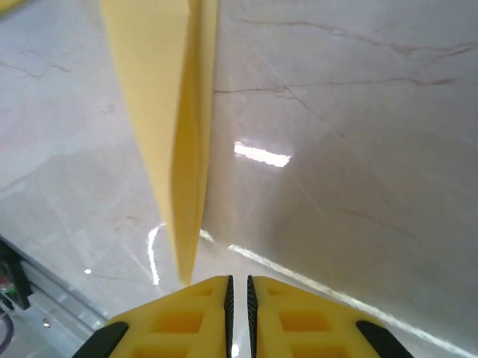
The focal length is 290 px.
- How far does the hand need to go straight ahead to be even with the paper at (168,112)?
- About 1.1 inches.
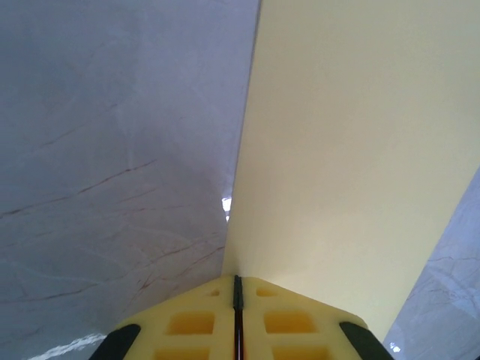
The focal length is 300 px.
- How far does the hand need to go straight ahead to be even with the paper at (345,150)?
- About 0.8 inches.
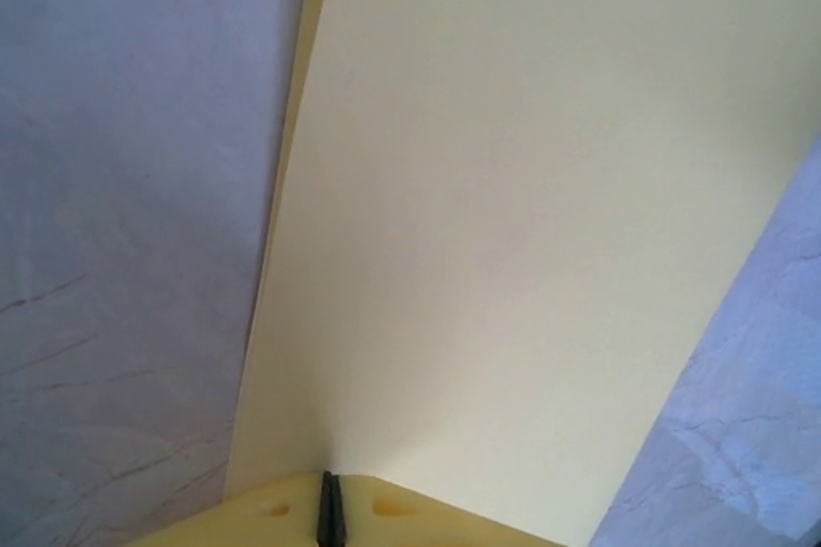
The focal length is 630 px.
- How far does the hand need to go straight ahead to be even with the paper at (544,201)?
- About 0.9 inches.
